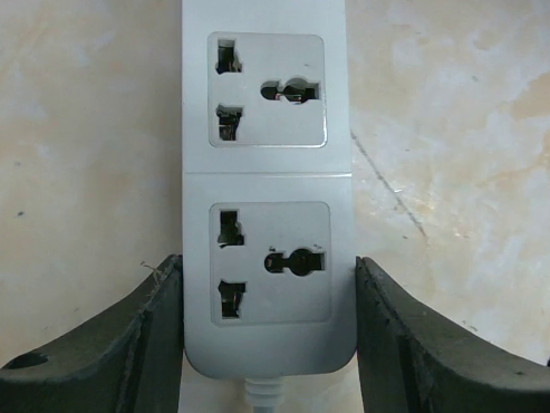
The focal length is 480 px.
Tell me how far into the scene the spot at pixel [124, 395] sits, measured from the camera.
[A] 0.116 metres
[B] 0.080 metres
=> [B] 0.080 metres
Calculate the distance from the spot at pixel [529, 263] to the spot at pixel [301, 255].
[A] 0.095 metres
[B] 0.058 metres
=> [A] 0.095 metres
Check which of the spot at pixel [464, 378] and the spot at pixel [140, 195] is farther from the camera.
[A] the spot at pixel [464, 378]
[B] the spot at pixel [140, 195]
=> [B] the spot at pixel [140, 195]
